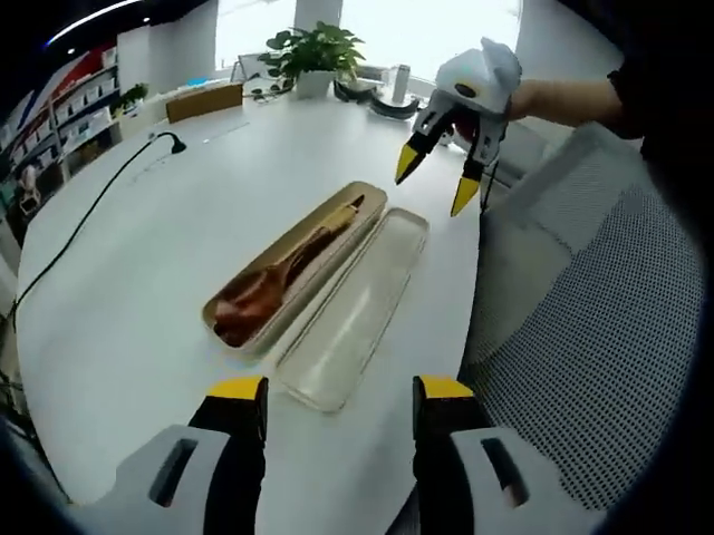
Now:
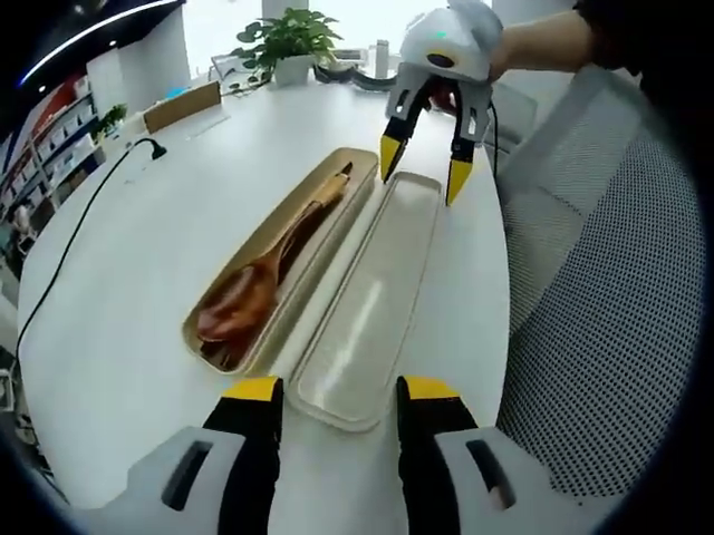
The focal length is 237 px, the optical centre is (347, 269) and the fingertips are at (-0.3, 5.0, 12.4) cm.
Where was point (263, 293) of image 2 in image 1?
[274, 293]
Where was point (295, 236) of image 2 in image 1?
[304, 253]
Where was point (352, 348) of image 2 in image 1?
[336, 343]
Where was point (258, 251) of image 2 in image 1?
[272, 260]
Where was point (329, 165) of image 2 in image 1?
[342, 196]
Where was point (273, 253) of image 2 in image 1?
[285, 264]
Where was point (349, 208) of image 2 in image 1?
[354, 236]
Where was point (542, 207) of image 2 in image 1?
[533, 238]
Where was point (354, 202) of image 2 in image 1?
[359, 231]
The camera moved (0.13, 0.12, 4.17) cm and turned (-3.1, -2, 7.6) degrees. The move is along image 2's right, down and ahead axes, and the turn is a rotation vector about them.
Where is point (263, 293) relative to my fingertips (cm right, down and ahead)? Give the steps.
Same point in image 1: (274, 293)
Lens distortion: small
Corrected for the turn = (274, 293) rotated by (3.1, 2, -7.6) degrees = (286, 289)
Parallax in x = 286 - 263 = 23 px
Pixels from centre = 286 - 347 = -61 px
Depth = (focal length · move right - pixels from centre · move ahead) / parallax = (237 · 0.13 - (-61) · 4.17) / 23 = (30.81 - (-254.37)) / 23 = 285.18 / 23 = 12.4 cm
Right of the camera ≈ -4.6 cm
Down from the camera ≈ 1.3 cm
From the fingertips = (right, down, depth) - fingertips = (-4.6, 1.3, 12.4) - (-0.3, 5.0, 12.4) = (-4.3, -3.7, 0.0) cm
If I closed now, would that point be between the fingertips? no
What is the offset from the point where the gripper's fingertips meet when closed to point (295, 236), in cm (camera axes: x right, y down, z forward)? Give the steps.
Same point in image 1: (304, 253)
Lens distortion: too large to triangulate
Depth by eye ≈ 16.6 cm
Right of the camera ≈ -3.8 cm
Down from the camera ≈ -2.4 cm
From the fingertips = (right, down, depth) - fingertips = (-3.8, -2.4, 16.6) - (-0.3, 5.0, 12.4) = (-3.5, -7.4, 4.2) cm
If I closed now, would that point be between the fingertips? no
